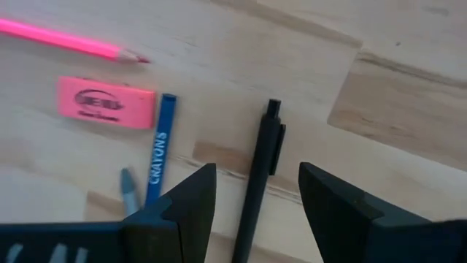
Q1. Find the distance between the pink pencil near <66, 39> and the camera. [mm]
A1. 121

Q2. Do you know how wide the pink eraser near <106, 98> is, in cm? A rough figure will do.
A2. 2

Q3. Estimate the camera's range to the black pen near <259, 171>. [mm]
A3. 129

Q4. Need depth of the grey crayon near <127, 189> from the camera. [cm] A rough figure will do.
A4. 14

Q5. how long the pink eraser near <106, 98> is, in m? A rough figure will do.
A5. 0.06

